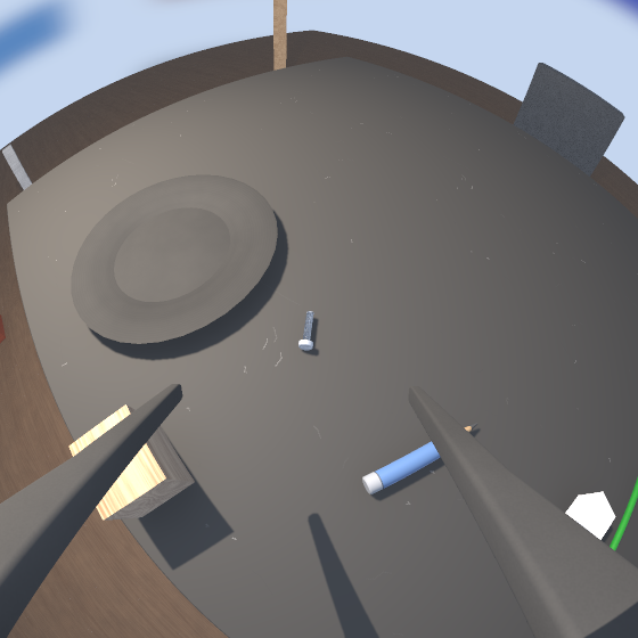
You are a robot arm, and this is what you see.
Prompt: Say which is more distant from the camera: the marker near x=402, y=467 or the spot at pixel x=147, y=123.
Response: the spot at pixel x=147, y=123

Prompt: Could you estimate how far the plate near x=172, y=259 is from the camera, in cm?
Response: 28.7 centimetres

Prompt: How much more remote from the camera is the spot at pixel x=391, y=138 than the bolt near x=307, y=333, in cm?
Response: 18.8 centimetres

